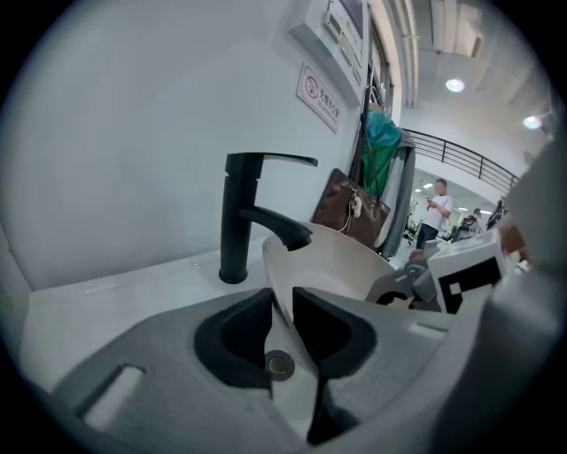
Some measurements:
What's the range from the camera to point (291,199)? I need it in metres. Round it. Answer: ~0.39 m
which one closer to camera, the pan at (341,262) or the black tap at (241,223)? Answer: the black tap
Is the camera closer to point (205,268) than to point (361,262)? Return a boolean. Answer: true
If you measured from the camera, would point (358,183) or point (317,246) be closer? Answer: point (317,246)
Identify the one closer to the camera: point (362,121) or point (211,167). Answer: point (211,167)
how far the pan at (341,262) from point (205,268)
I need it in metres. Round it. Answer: ~0.26 m
